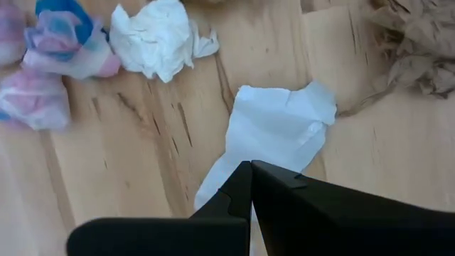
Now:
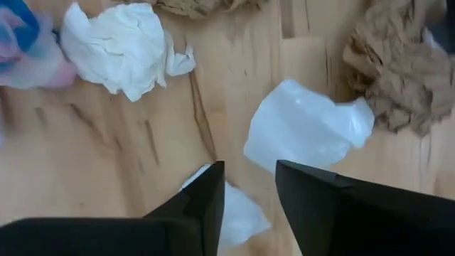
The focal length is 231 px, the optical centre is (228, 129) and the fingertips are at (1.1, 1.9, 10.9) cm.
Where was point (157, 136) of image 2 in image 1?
[188, 117]
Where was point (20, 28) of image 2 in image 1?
[79, 26]
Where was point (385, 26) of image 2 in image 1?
out of view
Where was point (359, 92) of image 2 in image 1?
[392, 54]
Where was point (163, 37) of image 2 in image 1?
[188, 22]
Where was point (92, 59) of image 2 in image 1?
[132, 49]
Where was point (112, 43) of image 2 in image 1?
[147, 33]
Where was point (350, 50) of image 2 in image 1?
[370, 6]
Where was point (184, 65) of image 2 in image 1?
[209, 47]
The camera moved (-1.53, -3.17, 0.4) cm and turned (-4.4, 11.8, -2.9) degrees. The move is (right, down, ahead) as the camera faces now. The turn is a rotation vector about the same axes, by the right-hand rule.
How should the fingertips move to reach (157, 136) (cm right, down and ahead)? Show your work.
Same point in image 1: (188, 117)
Lens distortion: small
With the camera's turn undone = (188, 117) rotated by (4.4, -11.8, 2.9) degrees = (137, 94)
Disparity in y = 94 − 136 = -42 px
Pixels from centre = 94 − 129 = -35 px
Depth = (focal length × move down − pixels from centre × move ahead) ÷ disparity = (231 × (-3.17) − (-35) × 0.4) ÷ (-42) = (-732.27 − (-14)) ÷ (-42) = -718.27 ÷ (-42) = 17.1 cm
Right of the camera = (x − centre x) × depth ÷ focal length = (157 − 228) × 17.1 ÷ 231 = -5.3 cm
Down from the camera = (y − centre y) × depth ÷ focal length = (136 − 129) × 17.1 ÷ 231 = 0.5 cm
Offset = (right, down, depth) − fingertips = (-5.3, 0.5, 17.1) − (1.1, 1.9, 10.9) = (-6.4, -1.4, 6.2) cm
Is that point where the fingertips would close? no
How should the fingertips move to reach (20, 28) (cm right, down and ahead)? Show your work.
Same point in image 1: (79, 26)
Lens distortion: small
With the camera's turn undone = (79, 26) rotated by (4.4, -11.8, 2.9) degrees = (-2, -28)
Disparity in y = -28 − 28 = -56 px
Pixels from centre = -28 − 129 = -157 px
Depth = (focal length × move down − pixels from centre × move ahead) ÷ disparity = (231 × (-3.17) − (-157) × 0.4) ÷ (-56) = (-732.27 − (-62.8)) ÷ (-56) = -669.47 ÷ (-56) = 12.0 cm
Right of the camera = (x − centre x) × depth ÷ focal length = (20 − 228) × 12.0 ÷ 231 = -10.8 cm
Down from the camera = (y − centre y) × depth ÷ focal length = (28 − 129) × 12.0 ÷ 231 = -5.2 cm
Offset = (right, down, depth) − fingertips = (-10.8, -5.2, 12.0) − (1.1, 1.9, 10.9) = (-11.9, -7.1, 1.1) cm
Is that point where the fingertips would close? no
